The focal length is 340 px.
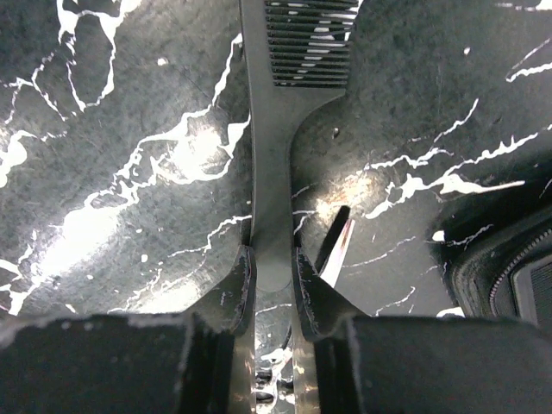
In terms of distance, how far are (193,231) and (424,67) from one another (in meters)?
0.11

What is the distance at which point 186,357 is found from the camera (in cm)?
4.1

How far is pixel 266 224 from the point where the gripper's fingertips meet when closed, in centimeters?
1.6

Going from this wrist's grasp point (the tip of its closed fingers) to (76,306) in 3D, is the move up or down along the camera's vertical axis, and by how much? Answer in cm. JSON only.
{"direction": "down", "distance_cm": 2.9}

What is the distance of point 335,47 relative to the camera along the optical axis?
0.11 m

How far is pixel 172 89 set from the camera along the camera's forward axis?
115 millimetres

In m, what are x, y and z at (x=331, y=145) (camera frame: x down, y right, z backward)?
(-0.024, 0.020, -0.127)

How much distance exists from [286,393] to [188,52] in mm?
196

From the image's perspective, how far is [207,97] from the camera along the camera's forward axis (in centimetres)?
11.6

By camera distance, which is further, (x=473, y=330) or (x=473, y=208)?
(x=473, y=208)

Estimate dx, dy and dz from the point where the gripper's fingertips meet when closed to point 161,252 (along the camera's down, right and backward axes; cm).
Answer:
(-0.1, -5.1, -0.3)

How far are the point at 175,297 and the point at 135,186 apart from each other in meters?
0.06

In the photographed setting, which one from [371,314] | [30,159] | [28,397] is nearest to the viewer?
[28,397]

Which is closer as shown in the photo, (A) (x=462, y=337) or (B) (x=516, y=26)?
(A) (x=462, y=337)

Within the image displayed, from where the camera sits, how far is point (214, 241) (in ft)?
0.49

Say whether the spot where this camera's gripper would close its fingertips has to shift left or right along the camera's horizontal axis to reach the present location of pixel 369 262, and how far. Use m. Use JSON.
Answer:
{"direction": "right", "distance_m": 0.044}

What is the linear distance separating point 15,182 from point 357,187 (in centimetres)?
13.6

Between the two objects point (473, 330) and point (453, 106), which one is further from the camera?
point (453, 106)

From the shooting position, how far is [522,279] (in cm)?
14.2

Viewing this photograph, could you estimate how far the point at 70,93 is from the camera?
0.376 feet

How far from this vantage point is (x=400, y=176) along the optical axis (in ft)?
0.44

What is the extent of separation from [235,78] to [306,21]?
1.13 inches

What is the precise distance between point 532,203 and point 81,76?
0.18m

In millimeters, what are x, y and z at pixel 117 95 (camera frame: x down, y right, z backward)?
(-40, -56, -115)

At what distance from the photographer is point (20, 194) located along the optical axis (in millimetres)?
134

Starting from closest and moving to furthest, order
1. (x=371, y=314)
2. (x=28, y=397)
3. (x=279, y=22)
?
(x=28, y=397), (x=279, y=22), (x=371, y=314)

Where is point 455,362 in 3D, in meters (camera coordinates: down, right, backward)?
(0.014, 0.016, -0.030)
